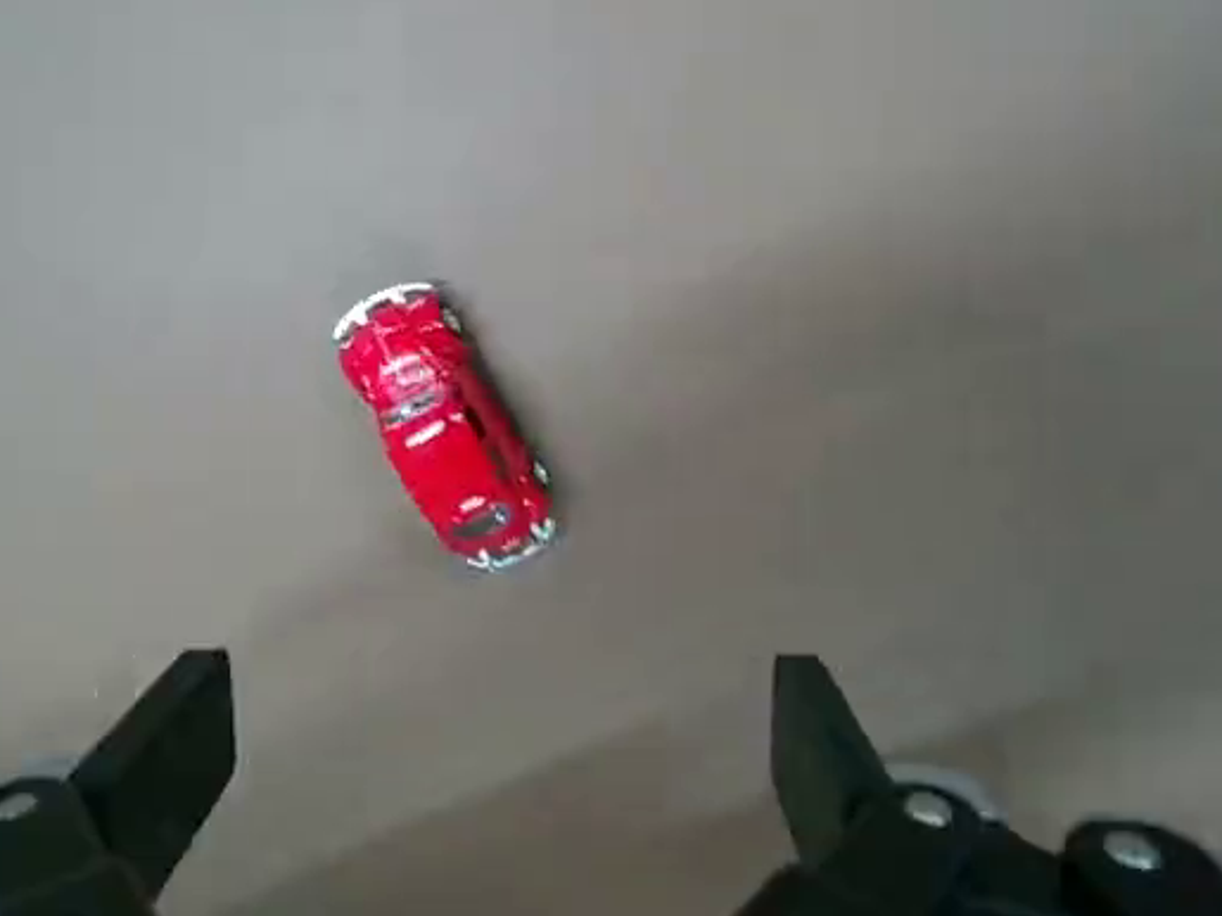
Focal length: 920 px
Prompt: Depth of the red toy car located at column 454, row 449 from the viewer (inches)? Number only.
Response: 13.3

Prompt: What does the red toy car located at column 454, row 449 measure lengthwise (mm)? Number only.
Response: 116

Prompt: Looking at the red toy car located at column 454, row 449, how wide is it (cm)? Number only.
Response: 4.5

